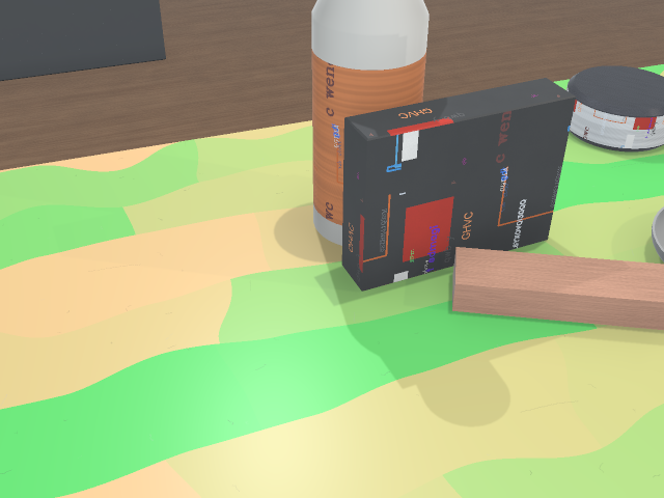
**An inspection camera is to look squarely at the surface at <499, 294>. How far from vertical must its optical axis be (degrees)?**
90°.

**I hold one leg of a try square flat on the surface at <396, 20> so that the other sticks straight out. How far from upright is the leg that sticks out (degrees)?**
64°.

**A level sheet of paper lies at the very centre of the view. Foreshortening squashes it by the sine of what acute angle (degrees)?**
36°.

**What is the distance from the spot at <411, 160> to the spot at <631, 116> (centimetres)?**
23.6 centimetres.

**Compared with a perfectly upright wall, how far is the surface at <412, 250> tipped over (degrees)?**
0°.

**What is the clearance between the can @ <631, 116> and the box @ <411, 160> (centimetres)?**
11.8 centimetres.

